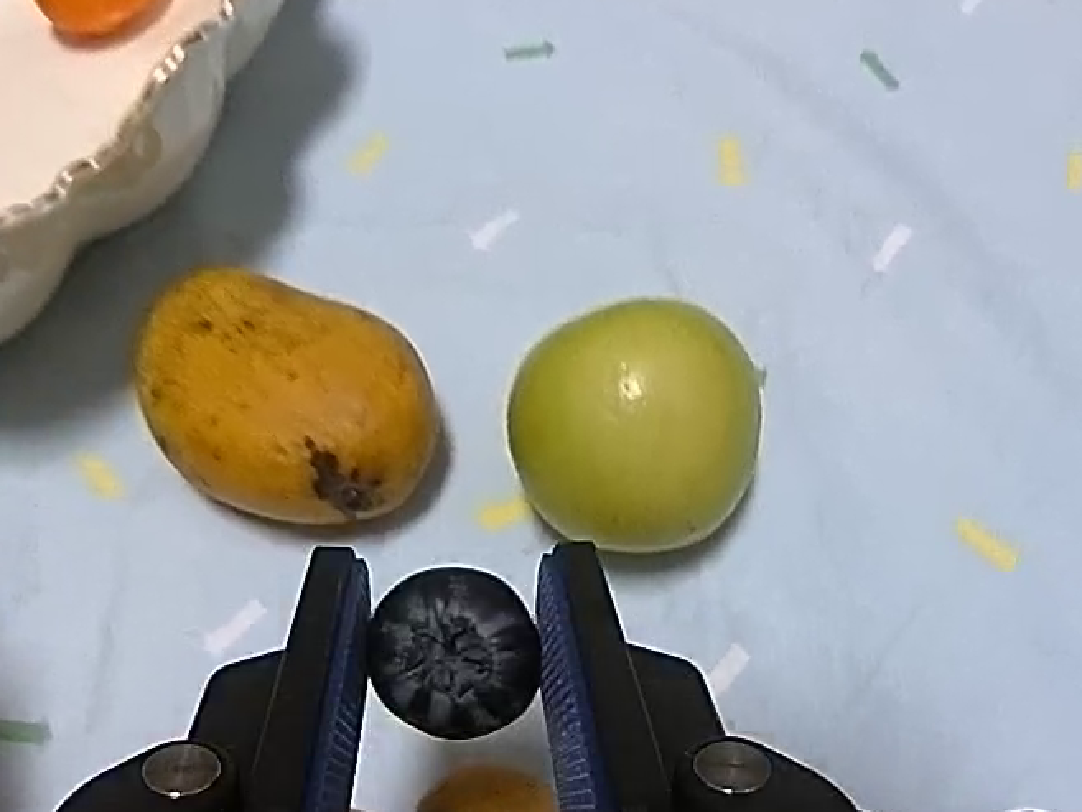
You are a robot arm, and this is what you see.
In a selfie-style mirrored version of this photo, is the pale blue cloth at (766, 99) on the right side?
No.
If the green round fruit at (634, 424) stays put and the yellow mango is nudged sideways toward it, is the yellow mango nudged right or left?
Right.
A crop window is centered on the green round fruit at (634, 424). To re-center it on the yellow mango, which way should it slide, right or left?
Left.
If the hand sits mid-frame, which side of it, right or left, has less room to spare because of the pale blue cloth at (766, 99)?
Right.
